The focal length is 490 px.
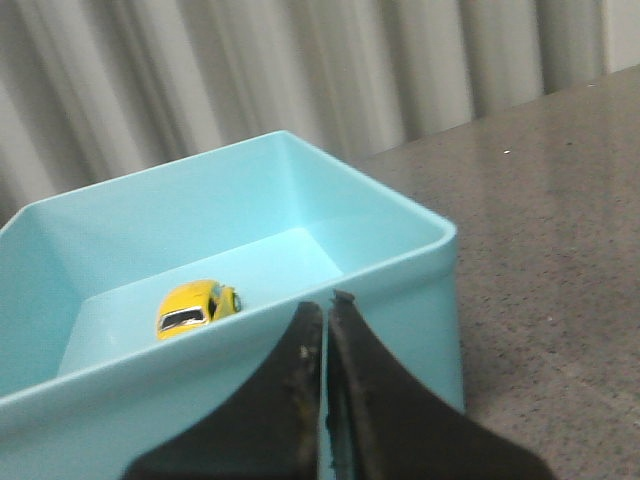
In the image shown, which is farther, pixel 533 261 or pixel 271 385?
pixel 533 261

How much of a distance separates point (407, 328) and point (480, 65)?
0.611 metres

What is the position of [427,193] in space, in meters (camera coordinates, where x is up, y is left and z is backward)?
(0.028, -0.111, -0.512)

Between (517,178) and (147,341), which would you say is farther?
(517,178)

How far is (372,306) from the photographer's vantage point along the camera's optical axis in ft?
0.607

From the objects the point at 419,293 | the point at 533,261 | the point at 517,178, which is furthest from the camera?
the point at 517,178

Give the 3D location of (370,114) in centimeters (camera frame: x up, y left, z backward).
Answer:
(14.7, -6.9, -68.8)

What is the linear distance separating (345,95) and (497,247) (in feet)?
1.178

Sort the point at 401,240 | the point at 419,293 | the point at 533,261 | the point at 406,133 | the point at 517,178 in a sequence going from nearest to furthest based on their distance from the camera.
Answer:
the point at 419,293 < the point at 401,240 < the point at 533,261 < the point at 517,178 < the point at 406,133

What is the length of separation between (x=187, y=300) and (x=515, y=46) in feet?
1.976

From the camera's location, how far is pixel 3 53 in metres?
0.549

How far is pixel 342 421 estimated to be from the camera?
72mm

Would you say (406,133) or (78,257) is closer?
(78,257)

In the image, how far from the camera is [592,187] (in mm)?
437

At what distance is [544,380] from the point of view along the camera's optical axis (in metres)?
0.247

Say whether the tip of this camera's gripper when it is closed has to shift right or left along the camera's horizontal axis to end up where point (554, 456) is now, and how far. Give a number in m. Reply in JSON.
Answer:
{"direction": "right", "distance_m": 0.098}

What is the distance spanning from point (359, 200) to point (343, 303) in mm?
184

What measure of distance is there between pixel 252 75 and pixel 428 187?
0.269 m

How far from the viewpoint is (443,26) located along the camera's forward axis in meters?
0.673

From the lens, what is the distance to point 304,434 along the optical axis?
59 mm

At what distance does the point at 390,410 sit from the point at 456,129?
69.1 centimetres

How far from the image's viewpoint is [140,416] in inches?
6.75

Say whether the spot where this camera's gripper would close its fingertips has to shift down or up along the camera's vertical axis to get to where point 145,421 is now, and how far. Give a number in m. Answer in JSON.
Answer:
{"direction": "down", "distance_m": 0.037}

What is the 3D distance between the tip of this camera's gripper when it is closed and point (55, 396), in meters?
0.098

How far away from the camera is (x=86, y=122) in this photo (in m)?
0.593

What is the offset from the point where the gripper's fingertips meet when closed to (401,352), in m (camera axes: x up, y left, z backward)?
(-0.020, -0.033, -0.081)

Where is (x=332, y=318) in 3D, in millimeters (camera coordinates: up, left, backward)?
(-20, -2, -100)
